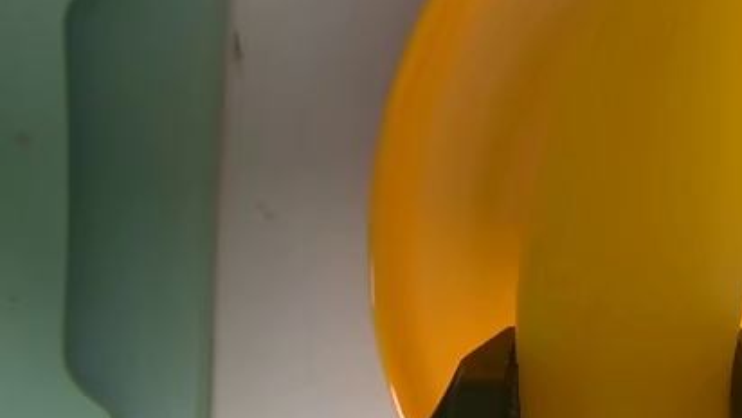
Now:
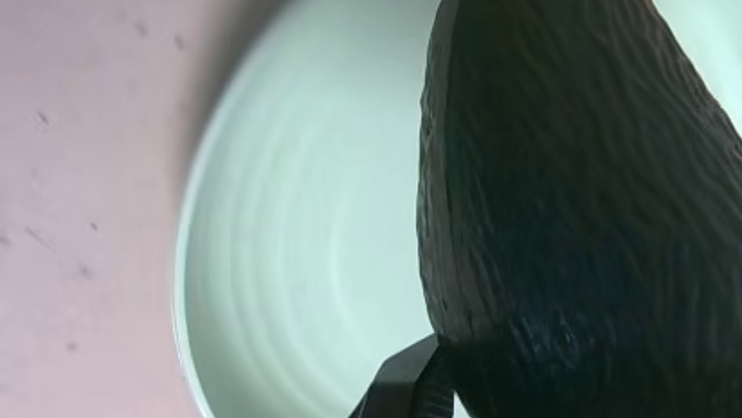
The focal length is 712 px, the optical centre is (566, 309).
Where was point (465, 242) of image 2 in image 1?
moved
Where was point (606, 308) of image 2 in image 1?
moved
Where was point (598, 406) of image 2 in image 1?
moved
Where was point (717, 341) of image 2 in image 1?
moved
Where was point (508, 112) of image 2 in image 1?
out of view
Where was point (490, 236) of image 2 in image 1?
moved
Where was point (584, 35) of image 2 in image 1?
out of view
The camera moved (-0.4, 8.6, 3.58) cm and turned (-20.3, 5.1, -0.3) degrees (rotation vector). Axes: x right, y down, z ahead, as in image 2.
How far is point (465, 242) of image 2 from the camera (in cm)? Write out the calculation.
Same point in image 1: it moved, so can't triangulate
Depth by eye ~ 9.9 cm
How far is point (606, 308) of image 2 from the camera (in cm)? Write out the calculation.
Same point in image 1: it moved, so can't triangulate
Depth by eye ~ 9.4 cm
